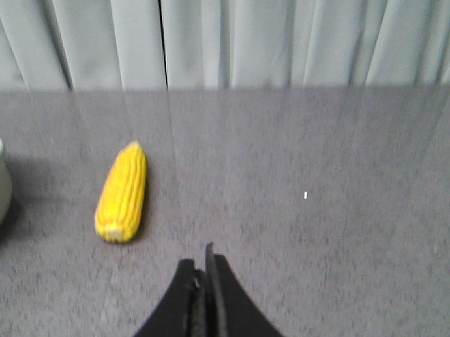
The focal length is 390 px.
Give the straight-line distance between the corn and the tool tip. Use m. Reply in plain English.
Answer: The separation between the fingertips and the corn measures 0.343 m.
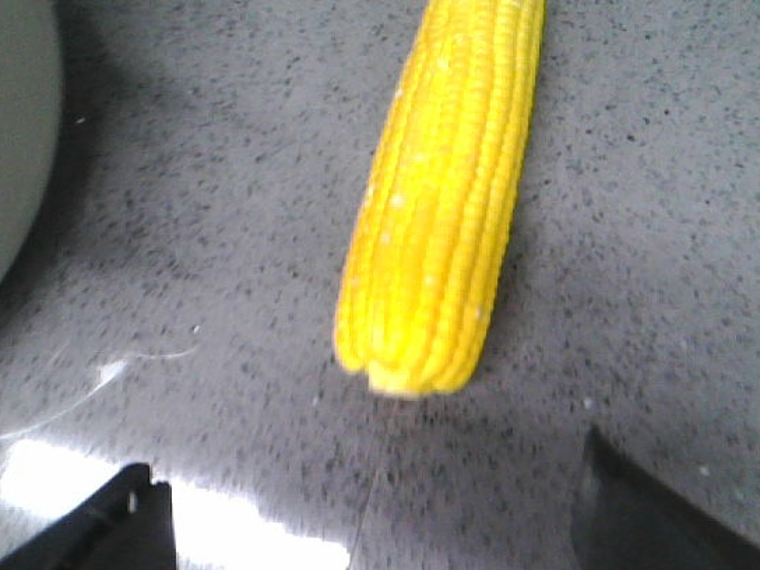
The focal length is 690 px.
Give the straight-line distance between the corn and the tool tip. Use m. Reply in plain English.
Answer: The separation between the fingertips and the corn measures 0.117 m.
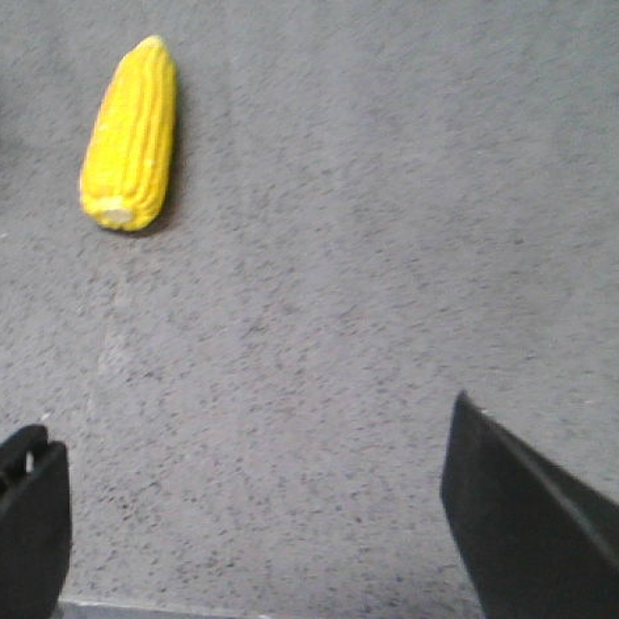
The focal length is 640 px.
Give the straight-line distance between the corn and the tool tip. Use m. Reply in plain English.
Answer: The separation between the fingertips and the corn measures 0.298 m.
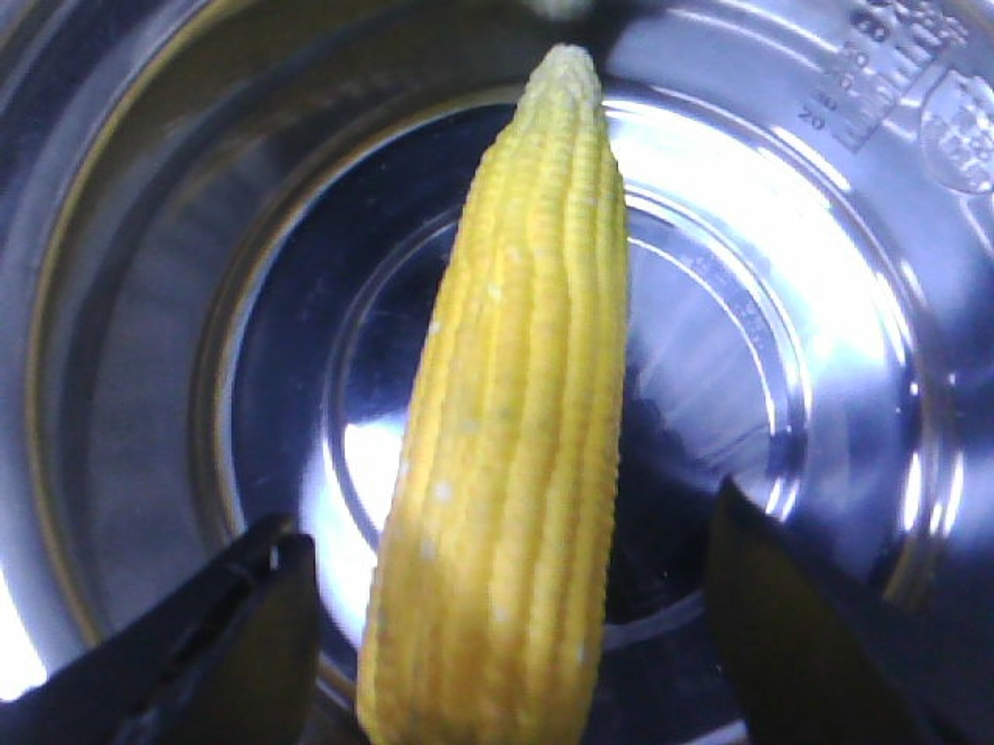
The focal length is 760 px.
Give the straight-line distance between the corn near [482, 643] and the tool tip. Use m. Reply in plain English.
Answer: The separation between the fingertips and the corn near [482, 643] measures 0.015 m.
